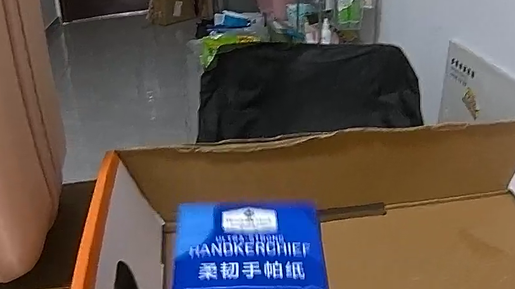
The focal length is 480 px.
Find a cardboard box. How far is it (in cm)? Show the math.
Position in the image: (170, 4)
Endpoints: (148, 6), (195, 2)
Apparent size = sqrt((195 - 148)^2 + (6 - 2)^2) = 47 px
Actual size: about 39.1 cm
Depth = focal length * actual size / apparent size = 480 * 39.1 / 47 = 399.3 cm
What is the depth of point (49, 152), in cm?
30.2
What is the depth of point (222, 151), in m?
0.308
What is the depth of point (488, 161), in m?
0.341
